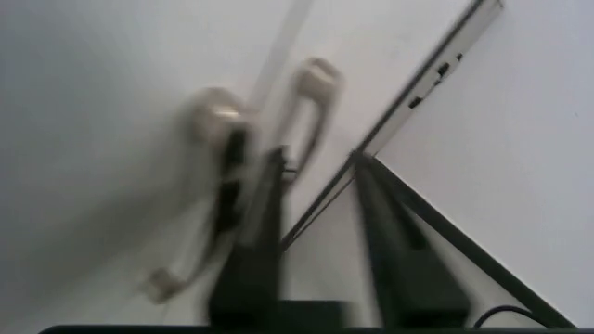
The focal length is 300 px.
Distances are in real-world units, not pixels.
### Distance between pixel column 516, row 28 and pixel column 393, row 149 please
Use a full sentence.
The distance from pixel column 516, row 28 to pixel column 393, row 149 is 45.8cm.

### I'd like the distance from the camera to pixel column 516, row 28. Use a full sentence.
The range from the camera to pixel column 516, row 28 is 76.2cm.

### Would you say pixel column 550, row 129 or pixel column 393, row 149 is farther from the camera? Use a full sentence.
Between pixel column 550, row 129 and pixel column 393, row 149, the object deeper in the scene is pixel column 393, row 149.

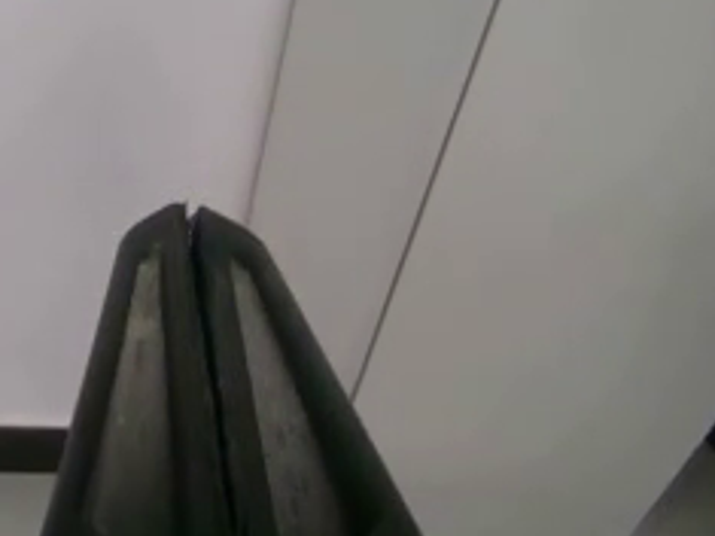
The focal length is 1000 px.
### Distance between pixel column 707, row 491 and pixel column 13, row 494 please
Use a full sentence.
The distance from pixel column 707, row 491 to pixel column 13, row 494 is 75.1cm.

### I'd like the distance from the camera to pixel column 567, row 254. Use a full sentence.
The range from the camera to pixel column 567, row 254 is 62.5cm.

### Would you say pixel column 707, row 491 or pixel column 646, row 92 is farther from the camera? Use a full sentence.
Between pixel column 707, row 491 and pixel column 646, row 92, the object deeper in the scene is pixel column 707, row 491.

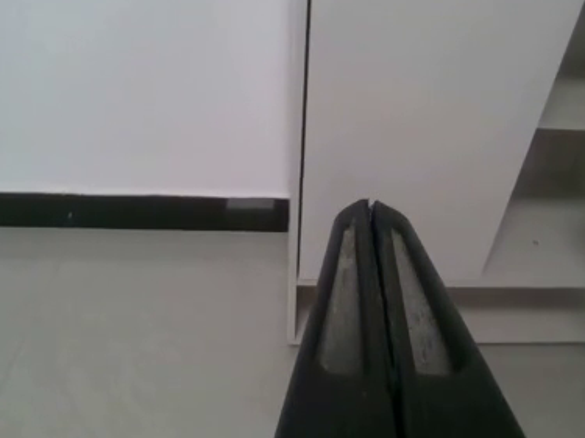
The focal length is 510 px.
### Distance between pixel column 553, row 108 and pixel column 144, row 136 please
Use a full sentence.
The distance from pixel column 553, row 108 to pixel column 144, row 136 is 64.8cm.

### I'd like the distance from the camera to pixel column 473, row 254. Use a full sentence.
The range from the camera to pixel column 473, row 254 is 69.9cm.

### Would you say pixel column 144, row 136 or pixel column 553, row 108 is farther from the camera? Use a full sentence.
Between pixel column 144, row 136 and pixel column 553, row 108, the object deeper in the scene is pixel column 144, row 136.

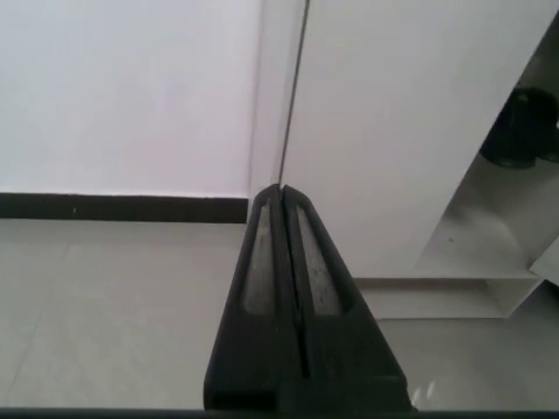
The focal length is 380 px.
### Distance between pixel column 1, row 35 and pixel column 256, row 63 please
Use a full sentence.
The distance from pixel column 1, row 35 to pixel column 256, row 63 is 44.9cm.

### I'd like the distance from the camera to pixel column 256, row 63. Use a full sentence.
The range from the camera to pixel column 256, row 63 is 71.0cm.

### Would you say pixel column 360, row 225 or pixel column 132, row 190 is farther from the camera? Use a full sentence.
Between pixel column 360, row 225 and pixel column 132, row 190, the object deeper in the scene is pixel column 132, row 190.

